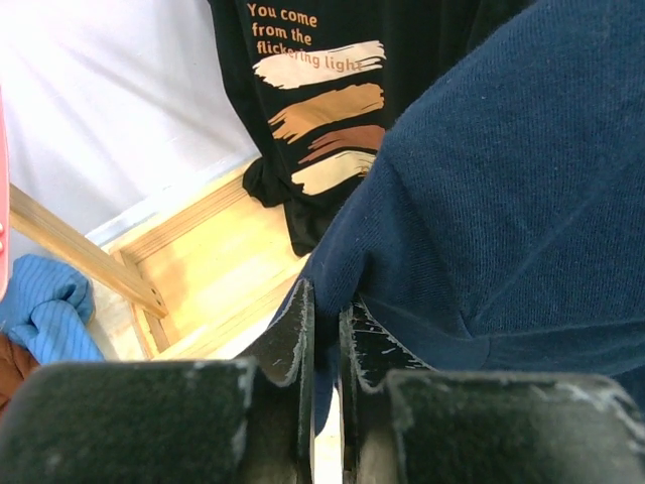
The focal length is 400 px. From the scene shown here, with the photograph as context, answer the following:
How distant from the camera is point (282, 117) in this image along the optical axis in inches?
20.13

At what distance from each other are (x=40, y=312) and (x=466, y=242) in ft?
2.07

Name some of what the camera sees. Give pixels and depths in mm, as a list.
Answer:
- navy t-shirt (504,202): 111 mm

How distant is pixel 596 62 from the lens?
97 mm

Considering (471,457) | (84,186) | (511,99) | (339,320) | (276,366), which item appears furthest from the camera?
(84,186)

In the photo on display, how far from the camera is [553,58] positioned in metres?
0.10

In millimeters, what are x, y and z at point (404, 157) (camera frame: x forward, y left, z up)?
(112, -22, 24)

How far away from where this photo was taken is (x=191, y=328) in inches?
22.63

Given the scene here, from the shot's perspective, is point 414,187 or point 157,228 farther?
point 157,228

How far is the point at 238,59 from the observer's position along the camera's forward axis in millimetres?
497

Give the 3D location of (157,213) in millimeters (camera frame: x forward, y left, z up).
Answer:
(741, 321, 56)

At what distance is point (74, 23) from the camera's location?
513 millimetres

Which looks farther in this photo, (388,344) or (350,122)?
(350,122)

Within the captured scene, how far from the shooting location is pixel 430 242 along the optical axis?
0.12 m

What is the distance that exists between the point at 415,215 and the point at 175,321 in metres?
0.55

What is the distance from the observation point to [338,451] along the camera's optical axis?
1.483ft

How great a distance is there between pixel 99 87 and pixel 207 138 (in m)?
0.19
